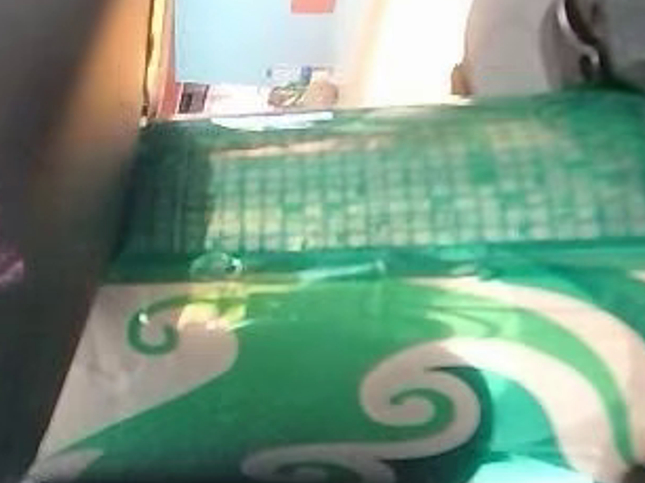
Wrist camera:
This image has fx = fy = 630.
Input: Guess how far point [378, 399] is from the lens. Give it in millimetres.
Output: 77 millimetres
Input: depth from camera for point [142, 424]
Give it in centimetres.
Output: 7.1 centimetres
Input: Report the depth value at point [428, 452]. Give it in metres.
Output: 0.082 metres
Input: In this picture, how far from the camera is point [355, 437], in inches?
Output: 3.1 inches
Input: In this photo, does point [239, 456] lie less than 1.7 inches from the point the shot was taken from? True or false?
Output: false
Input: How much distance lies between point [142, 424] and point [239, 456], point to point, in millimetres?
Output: 13 millimetres
